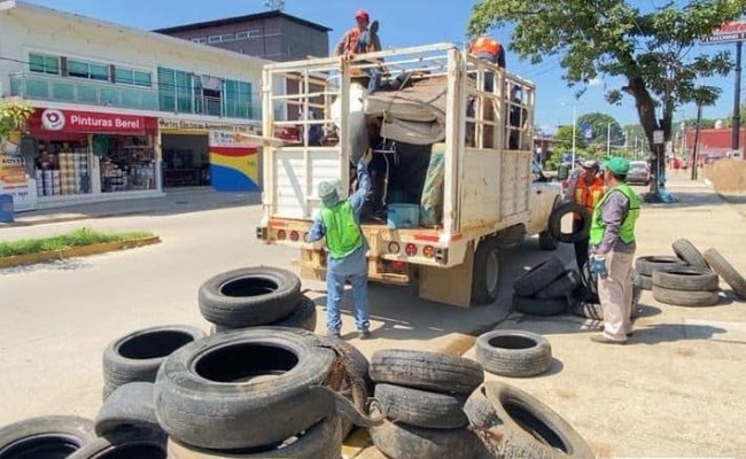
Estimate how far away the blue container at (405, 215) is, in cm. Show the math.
Edge pixels: (386, 215), (419, 215)
True size ~ 35.3 cm
Apparent size = 419 - 386 = 33 px
Focal length ~ 620 px
Distance from the camera = focal length * true size / apparent size = 620 * 35.3 / 33 = 663.2 cm
